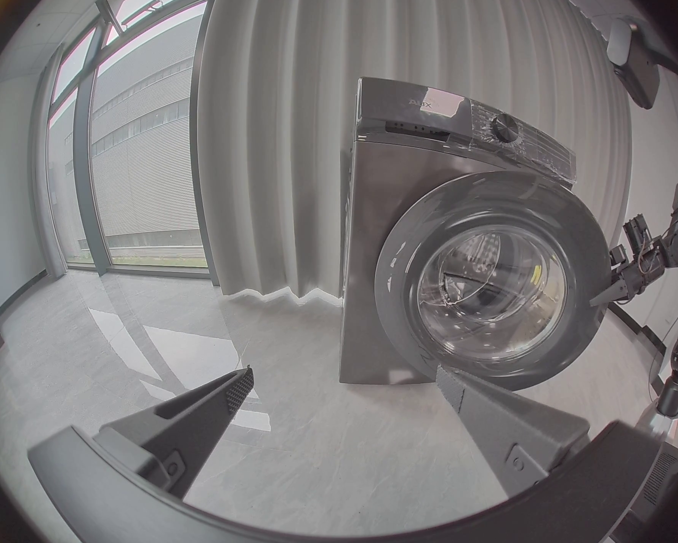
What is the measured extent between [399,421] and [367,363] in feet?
0.740

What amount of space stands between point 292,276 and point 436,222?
82.8cm

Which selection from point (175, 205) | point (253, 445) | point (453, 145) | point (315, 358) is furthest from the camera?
point (175, 205)

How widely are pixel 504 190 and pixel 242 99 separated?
3.259ft

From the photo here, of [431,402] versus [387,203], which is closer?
[387,203]

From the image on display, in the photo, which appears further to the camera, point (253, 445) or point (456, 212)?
point (253, 445)

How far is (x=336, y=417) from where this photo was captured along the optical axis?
0.539 metres

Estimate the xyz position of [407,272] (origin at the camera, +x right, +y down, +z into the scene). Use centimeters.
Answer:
(14.1, 0.2, 39.9)

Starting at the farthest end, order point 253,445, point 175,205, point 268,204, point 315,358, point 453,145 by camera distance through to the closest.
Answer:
point 175,205, point 268,204, point 315,358, point 253,445, point 453,145

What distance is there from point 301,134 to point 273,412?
1.051 meters

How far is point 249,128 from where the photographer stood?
68.9 cm

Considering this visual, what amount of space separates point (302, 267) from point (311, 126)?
66.5 cm

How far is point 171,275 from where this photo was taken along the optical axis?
123.6cm

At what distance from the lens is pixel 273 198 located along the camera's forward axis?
2.889 feet

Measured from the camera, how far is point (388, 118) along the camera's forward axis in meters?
0.280

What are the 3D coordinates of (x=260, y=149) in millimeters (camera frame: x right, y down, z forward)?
(-347, -535, 752)

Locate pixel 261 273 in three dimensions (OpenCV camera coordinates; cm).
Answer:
(-40.9, 0.9, 101.2)

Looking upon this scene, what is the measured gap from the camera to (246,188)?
2.671 feet

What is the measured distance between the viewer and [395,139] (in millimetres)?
305

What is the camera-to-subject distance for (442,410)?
0.543 m

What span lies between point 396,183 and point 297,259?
71.0 cm

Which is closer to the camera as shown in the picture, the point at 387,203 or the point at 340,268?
the point at 387,203

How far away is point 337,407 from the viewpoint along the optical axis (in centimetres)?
57.1
